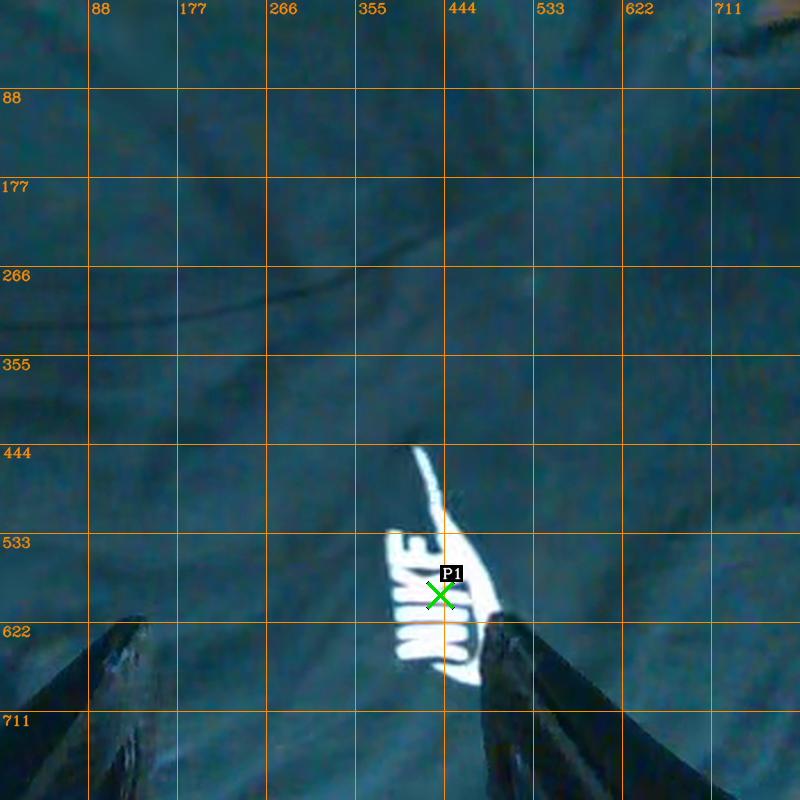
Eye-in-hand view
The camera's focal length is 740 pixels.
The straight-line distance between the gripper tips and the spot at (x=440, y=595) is 2.4 inches.
